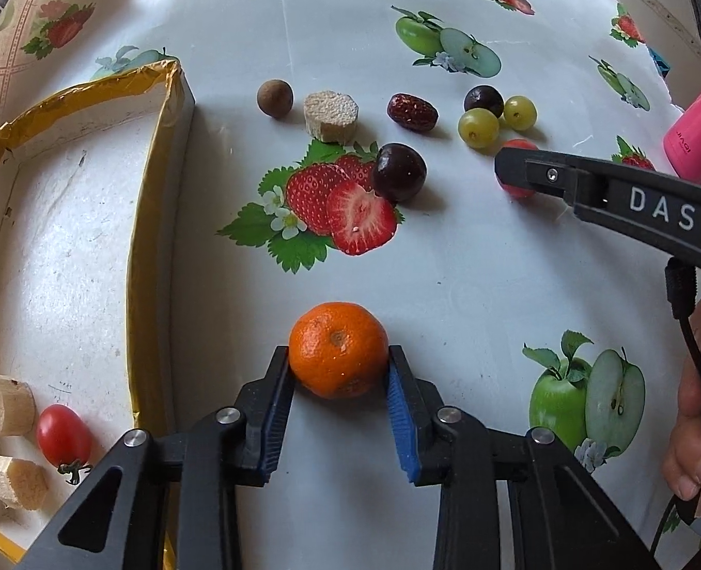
(1) what is distance between the yellow-rimmed tray at pixel column 151, row 244 and the dimpled orange mandarin at pixel column 337, row 356
A rough figure will do. Answer in a sentence.
Solution: In the real scene, the yellow-rimmed tray at pixel column 151, row 244 and the dimpled orange mandarin at pixel column 337, row 356 are separated by 86 mm, point to point.
(2) is the surface at column 300, row 534 further away than 72 mm from cam
(yes/no)
Solution: Yes
(3) dist the desk at pixel column 482, row 286 to the surface at column 407, row 208? A rough figure will do. Answer in a sentence.
Solution: The vector from the desk at pixel column 482, row 286 to the surface at column 407, row 208 has a length of 53 mm.
(4) Looking at this photo, what's the depth of the desk at pixel column 482, row 286? A rough figure will do. Answer in a sentence.
Solution: Seen from the camera, the desk at pixel column 482, row 286 lies at a depth of 142 mm.
(5) How far from the camera would you say the dimpled orange mandarin at pixel column 337, row 356 is? A rough figure will do. Answer in a sentence.
Solution: From the lens, the dimpled orange mandarin at pixel column 337, row 356 is about 101 mm away.
(6) Pick the nearer of the surface at column 407, row 208 and the surface at column 191, row 396. Answer in a sentence.
Solution: The surface at column 407, row 208 and the surface at column 191, row 396 differ in depth, and the closer of them is the surface at column 191, row 396.
(7) Quick check: how far is the surface at column 310, row 400 from the surface at column 339, row 484? A rough figure will do. Answer in a sentence.
Solution: Measured point to point, the surface at column 310, row 400 and the surface at column 339, row 484 are 39 mm apart.
(8) How far back from the lens is the yellow-rimmed tray at pixel column 151, row 244? A rough figure will do. Answer in a sentence.
Solution: The yellow-rimmed tray at pixel column 151, row 244 sits 110 mm from the camera.
